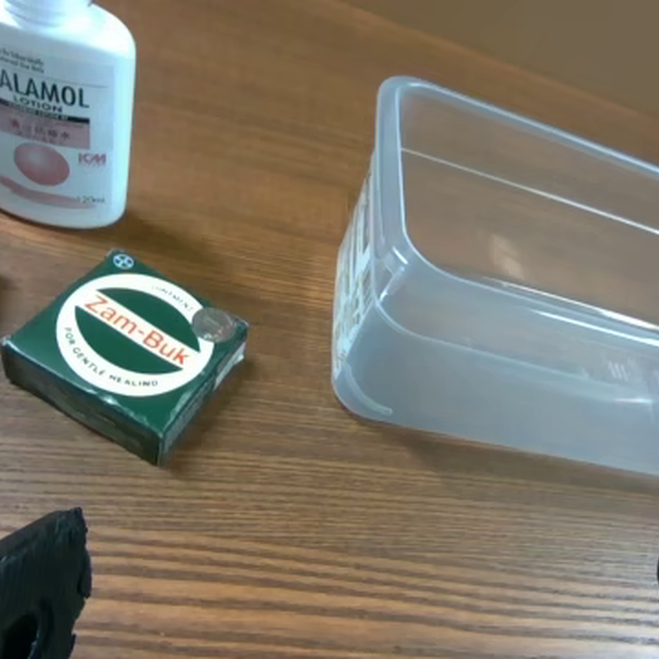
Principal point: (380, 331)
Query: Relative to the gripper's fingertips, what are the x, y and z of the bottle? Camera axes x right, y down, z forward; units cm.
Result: (-11.7, -13.2, 11.2)
